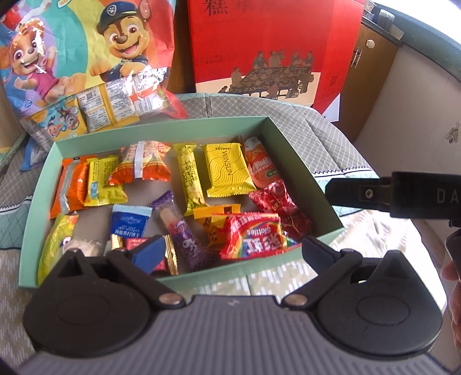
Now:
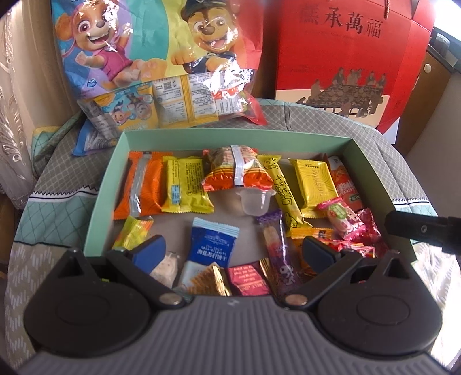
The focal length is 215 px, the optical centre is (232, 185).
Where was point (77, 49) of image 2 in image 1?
[14, 76]
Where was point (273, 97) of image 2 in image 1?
[194, 91]
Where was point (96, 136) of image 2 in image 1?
[38, 151]
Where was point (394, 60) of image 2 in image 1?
[320, 36]
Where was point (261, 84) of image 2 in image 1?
[182, 80]
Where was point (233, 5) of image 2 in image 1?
[143, 12]
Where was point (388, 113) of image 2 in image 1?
[323, 90]
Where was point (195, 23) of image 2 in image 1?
[110, 34]
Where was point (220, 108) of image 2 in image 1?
[139, 108]
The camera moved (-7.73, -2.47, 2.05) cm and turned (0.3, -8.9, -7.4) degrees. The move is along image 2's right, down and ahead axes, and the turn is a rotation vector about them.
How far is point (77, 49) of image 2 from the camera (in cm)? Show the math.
Match in image 1: (14, 76)
Lens distortion: too large to triangulate
Depth by eye ≈ 20.6 cm
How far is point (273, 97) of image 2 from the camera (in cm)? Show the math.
Match in image 1: (194, 91)
Lens distortion: too large to triangulate
Depth by eye ≈ 43.9 cm
